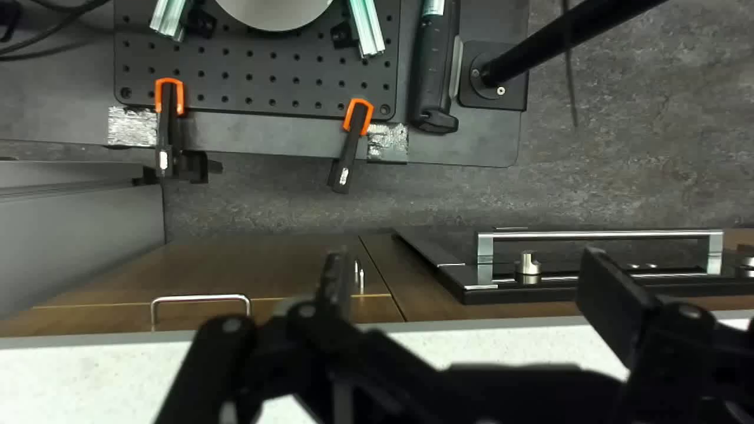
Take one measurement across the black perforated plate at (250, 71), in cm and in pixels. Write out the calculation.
True span ~ 31.1 cm
Edges: (115, 60), (397, 60)
Span in the image = 397 - 115 = 282 px
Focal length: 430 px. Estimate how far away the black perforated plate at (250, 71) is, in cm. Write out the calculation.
Depth = focal length * true span / span in the image = 430 * 31.1 / 282 = 47.4 cm
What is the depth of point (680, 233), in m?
0.701
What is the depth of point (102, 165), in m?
0.930
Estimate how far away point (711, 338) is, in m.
0.105
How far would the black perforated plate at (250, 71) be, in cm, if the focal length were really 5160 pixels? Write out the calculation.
Depth = focal length * true span / span in the image = 5160 * 31.1 / 282 = 569.1 cm
